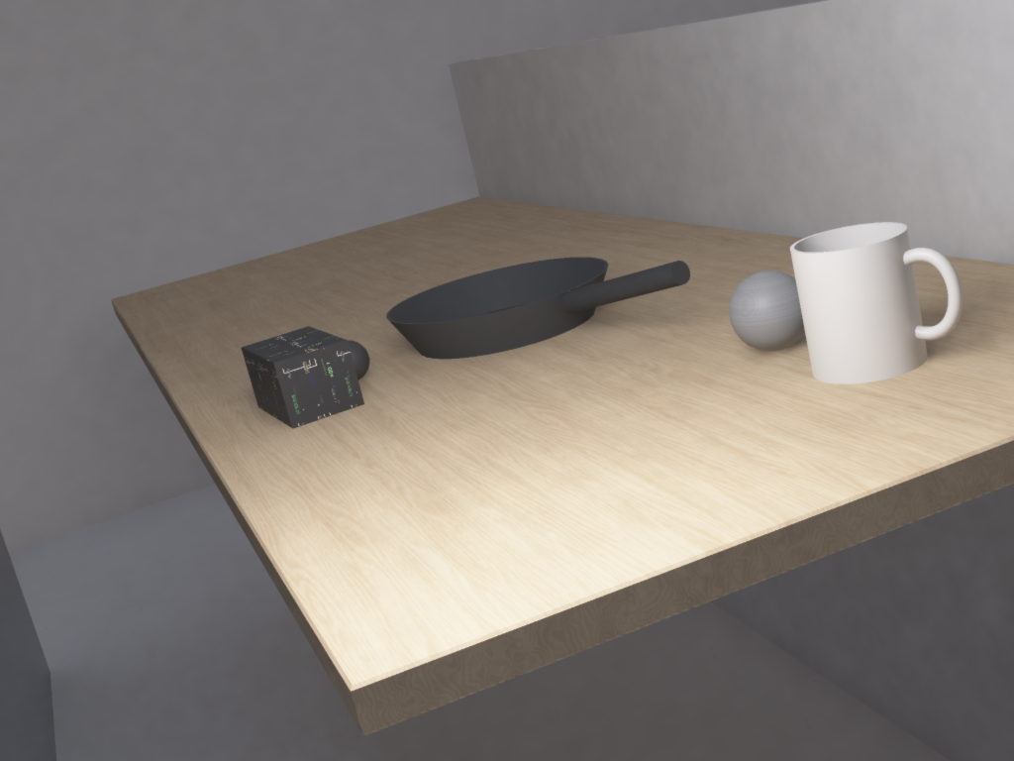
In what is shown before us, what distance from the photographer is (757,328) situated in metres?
1.104

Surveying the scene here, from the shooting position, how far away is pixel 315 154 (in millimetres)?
3423

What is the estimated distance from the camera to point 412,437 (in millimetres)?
1137

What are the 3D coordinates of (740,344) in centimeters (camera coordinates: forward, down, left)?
(117.9, -3.1, -20.1)

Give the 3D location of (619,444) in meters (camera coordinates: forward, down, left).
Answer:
(0.995, 0.047, -0.082)

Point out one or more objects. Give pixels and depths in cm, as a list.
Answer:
- box (303, 376): 125.2 cm
- ball (766, 311): 109.8 cm

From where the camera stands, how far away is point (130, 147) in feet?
10.693

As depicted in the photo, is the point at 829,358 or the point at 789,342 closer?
the point at 829,358

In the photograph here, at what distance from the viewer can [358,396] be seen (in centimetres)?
127.8

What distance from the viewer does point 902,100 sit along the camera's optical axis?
4.316 feet

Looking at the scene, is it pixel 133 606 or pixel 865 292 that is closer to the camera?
pixel 865 292

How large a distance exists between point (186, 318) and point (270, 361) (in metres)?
0.817

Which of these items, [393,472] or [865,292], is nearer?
[865,292]

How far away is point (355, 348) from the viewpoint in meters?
1.362

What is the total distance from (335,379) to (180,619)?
4.925 feet

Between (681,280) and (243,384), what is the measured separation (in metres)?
0.534

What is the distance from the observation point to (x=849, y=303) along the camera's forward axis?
985 millimetres

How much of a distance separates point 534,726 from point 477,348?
76.4cm
